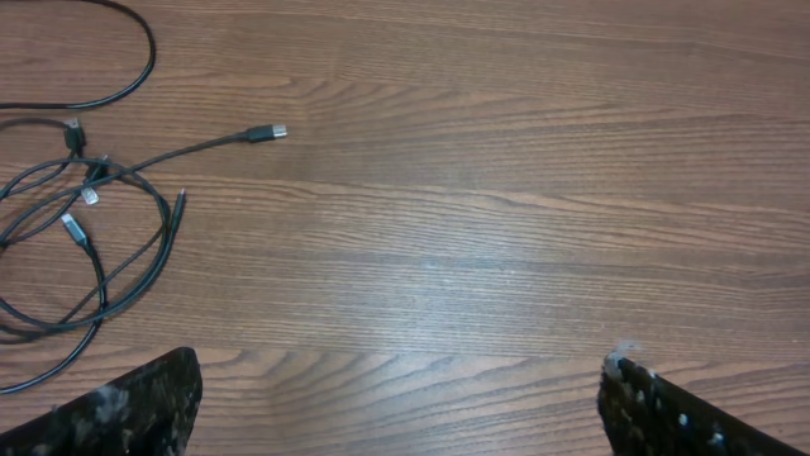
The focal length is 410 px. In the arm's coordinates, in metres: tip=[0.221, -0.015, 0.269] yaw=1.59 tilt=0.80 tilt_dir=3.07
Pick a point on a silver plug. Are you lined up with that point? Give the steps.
Silver plug: at (265, 131)
Spot straight below the gripper: (372, 374)
Gap right in the picture ≈ -0.118 m
Gap up in the picture ≈ 0.230 m
Picture right, in the arm's axes = (cos(yaw), sin(yaw)) = (cos(1.59), sin(1.59)) = (-0.019, 1.000)
Picture up, in the arm's axes = (-sin(yaw), cos(yaw)) = (-1.000, -0.019)
Move = gap right * picture right + gap up * picture up = -0.118 * (-0.019, 1.000) + 0.230 * (-1.000, -0.019) = (-0.228, -0.122) m
Target = tip + move = (0.221, -0.015) + (-0.228, -0.122) = (-0.007, -0.137) m
Length of the move = sqrt((-0.228)^2 + (-0.122)^2) = 0.259 m
Lined up (within 0.02 m)? 0.259 >= 0.02, so no
